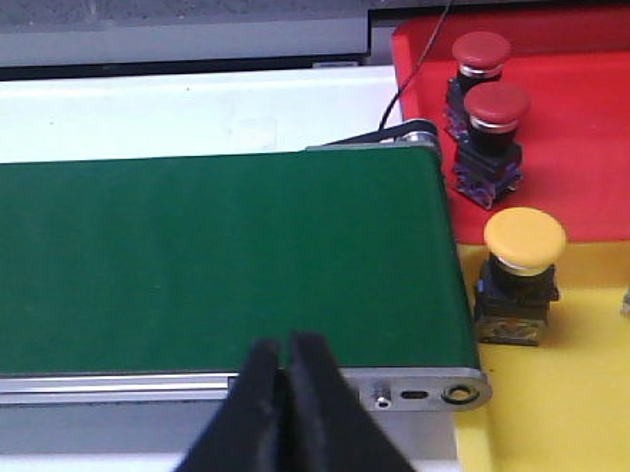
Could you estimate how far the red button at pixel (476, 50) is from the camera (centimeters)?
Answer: 45.8 cm.
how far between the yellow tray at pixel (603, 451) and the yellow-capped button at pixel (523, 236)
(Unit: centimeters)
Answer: 10.8 cm.
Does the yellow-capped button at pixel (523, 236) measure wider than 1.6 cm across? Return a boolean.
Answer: True
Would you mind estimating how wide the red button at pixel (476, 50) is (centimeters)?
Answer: 3.6 cm.
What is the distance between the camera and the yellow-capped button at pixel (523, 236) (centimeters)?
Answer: 34.0 cm.
